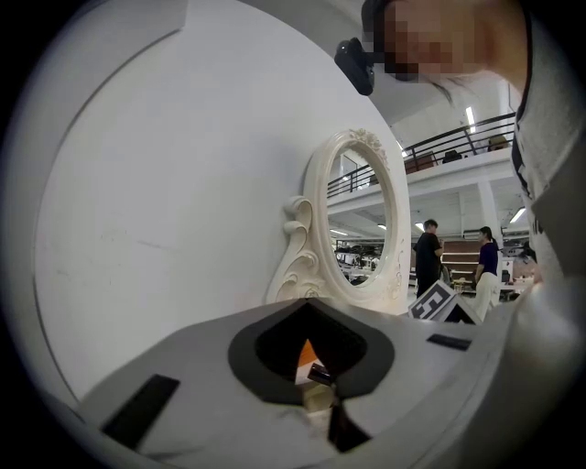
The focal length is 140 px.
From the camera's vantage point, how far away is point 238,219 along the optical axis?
0.901 feet

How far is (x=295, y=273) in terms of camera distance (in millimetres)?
315

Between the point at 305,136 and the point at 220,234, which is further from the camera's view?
the point at 305,136

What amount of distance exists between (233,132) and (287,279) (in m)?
0.371

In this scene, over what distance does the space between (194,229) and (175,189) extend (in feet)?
0.300

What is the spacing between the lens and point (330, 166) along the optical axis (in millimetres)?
359

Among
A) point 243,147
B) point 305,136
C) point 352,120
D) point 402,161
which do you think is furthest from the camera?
point 402,161

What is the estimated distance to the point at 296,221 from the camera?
0.327 m

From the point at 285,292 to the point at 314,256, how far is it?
0.372ft

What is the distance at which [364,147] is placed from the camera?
497mm

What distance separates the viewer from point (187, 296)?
0.216 m

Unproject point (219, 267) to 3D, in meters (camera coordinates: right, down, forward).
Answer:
(-0.159, 0.068, 0.252)

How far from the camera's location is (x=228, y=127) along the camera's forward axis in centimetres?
26.0

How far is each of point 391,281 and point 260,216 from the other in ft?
2.115

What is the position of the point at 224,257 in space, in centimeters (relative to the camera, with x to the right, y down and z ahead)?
(-14.8, 5.0, 25.8)

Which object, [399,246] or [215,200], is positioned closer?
[215,200]

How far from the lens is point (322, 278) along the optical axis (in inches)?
13.94
